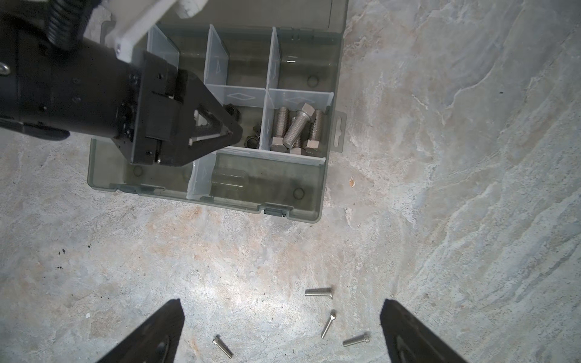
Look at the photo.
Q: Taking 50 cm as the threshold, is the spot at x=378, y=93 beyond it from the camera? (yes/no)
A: no
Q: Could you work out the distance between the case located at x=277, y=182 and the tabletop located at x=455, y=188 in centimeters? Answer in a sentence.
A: The case located at x=277, y=182 and the tabletop located at x=455, y=188 sit about 22.6 cm from each other.
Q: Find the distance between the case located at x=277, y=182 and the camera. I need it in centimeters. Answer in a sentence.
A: The case located at x=277, y=182 lies at roughly 28.0 cm from the camera.
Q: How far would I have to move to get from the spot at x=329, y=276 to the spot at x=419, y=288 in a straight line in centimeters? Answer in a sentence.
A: distance from the spot at x=329, y=276 to the spot at x=419, y=288 is roughly 11.4 cm
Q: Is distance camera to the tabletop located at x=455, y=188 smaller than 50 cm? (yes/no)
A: yes
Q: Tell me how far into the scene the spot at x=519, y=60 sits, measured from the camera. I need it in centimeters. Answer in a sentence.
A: The spot at x=519, y=60 has a depth from the camera of 24.2 cm.
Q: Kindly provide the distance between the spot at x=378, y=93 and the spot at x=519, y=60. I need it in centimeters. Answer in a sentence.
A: Between the spot at x=378, y=93 and the spot at x=519, y=60, the distance is 16.0 cm.
